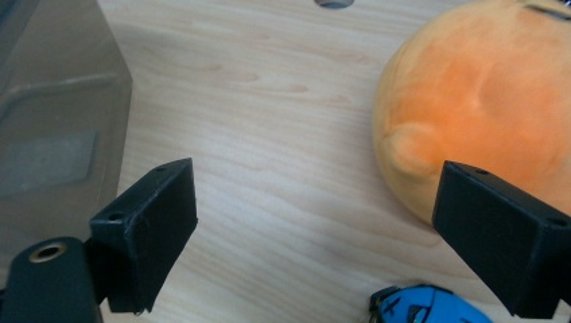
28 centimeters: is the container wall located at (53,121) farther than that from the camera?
No
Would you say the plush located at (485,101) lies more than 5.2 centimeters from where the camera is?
Yes
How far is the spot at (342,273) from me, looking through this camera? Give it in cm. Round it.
About 18 centimeters
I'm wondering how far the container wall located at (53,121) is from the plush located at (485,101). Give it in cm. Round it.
About 21 centimeters
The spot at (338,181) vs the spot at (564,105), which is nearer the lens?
The spot at (564,105)
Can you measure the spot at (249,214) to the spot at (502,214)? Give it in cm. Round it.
About 15 centimeters
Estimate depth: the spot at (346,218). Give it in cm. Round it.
About 20 centimeters
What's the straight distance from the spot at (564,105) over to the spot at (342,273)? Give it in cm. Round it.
About 13 centimeters
